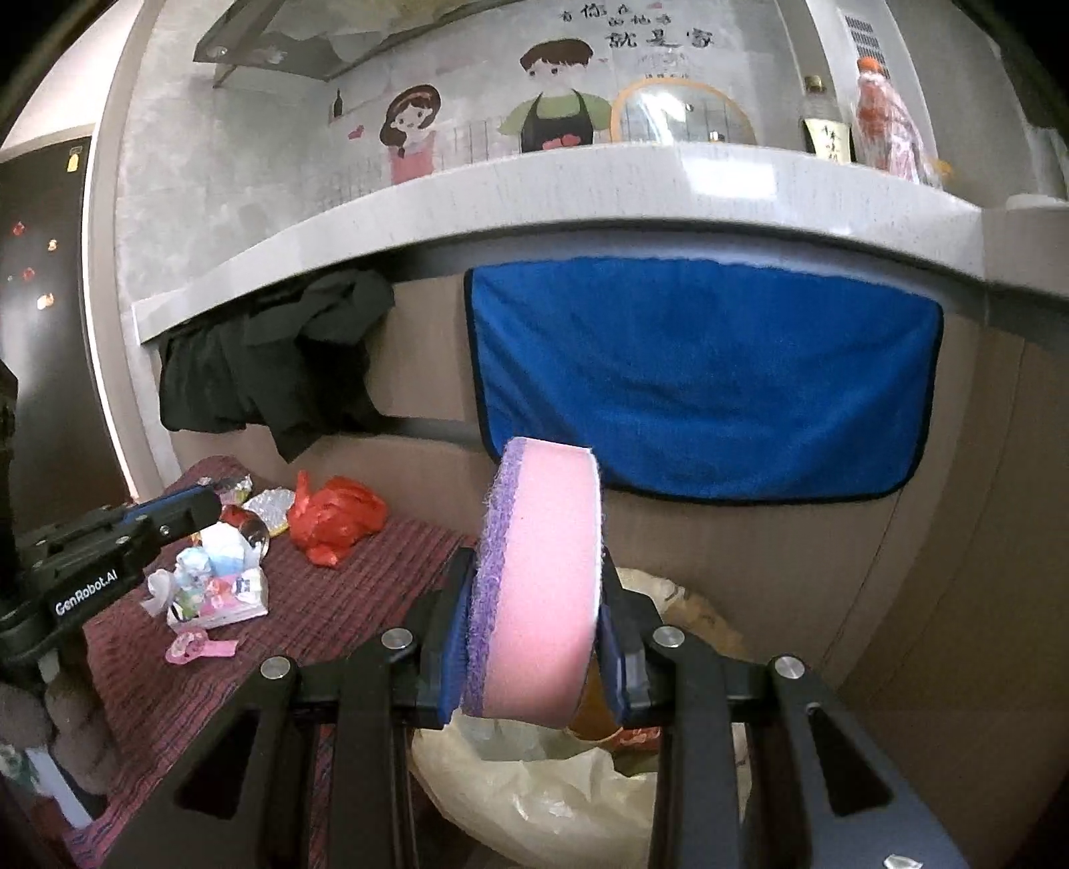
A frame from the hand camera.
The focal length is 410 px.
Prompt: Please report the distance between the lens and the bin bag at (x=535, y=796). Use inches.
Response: about 5.7 inches

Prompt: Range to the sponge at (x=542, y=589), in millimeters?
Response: about 90 millimeters

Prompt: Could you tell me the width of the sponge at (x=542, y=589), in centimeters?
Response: about 3.0 centimeters

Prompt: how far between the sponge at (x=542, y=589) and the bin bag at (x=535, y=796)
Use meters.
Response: about 0.145 meters

